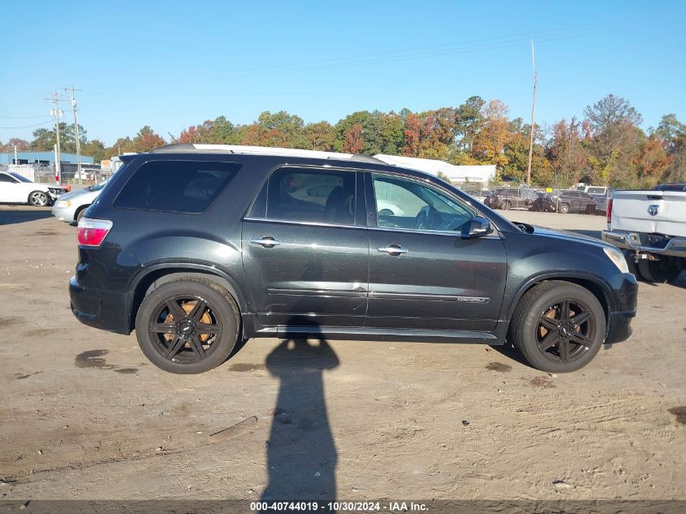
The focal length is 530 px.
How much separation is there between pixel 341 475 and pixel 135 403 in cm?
182

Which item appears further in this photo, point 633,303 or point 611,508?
point 633,303

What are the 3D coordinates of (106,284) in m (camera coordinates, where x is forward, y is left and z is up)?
(4.52, 2.02, -0.24)

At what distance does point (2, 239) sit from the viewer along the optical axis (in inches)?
489

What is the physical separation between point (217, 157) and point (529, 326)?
3.17 metres

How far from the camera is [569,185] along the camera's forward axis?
56.5 m

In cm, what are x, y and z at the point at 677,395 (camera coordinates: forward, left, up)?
(442, -280, -116)

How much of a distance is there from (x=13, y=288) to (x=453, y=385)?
6.55m

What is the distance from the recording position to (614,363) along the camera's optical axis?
17.1 ft

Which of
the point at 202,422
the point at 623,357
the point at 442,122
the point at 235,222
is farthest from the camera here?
the point at 442,122

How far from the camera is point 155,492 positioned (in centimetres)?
293

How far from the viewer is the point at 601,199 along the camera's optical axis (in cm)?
3400

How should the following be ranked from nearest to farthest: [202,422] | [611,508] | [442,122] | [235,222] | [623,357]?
[611,508] < [202,422] < [235,222] < [623,357] < [442,122]

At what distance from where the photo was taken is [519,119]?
77.7 meters

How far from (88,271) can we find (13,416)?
1.31m

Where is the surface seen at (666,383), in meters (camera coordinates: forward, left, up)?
(4.69, -2.88, -1.13)

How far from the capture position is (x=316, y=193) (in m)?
4.69

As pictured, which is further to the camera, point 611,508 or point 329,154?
point 329,154

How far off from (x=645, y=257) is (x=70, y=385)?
330 inches

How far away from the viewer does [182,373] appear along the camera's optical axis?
15.0 feet

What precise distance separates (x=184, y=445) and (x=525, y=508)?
2113mm

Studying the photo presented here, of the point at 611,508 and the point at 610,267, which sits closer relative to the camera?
the point at 611,508

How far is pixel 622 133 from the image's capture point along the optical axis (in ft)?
205
